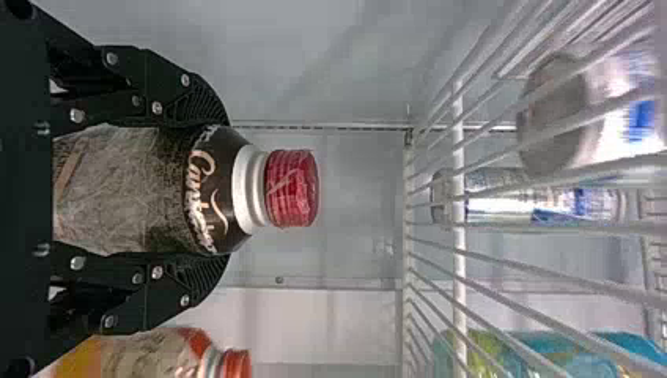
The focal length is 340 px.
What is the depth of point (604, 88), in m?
0.107
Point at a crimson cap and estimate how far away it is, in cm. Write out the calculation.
Location: (291, 189)
Opposite edges: (291, 150), (291, 226)
Size in pixels = 226 − 150 = 76 px
True size ≈ 3.4 cm
Depth = focal length × true size / size in pixels = 340 × 3.4 / 76 = 15.2 cm
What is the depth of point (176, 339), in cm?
24.9
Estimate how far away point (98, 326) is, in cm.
10.6
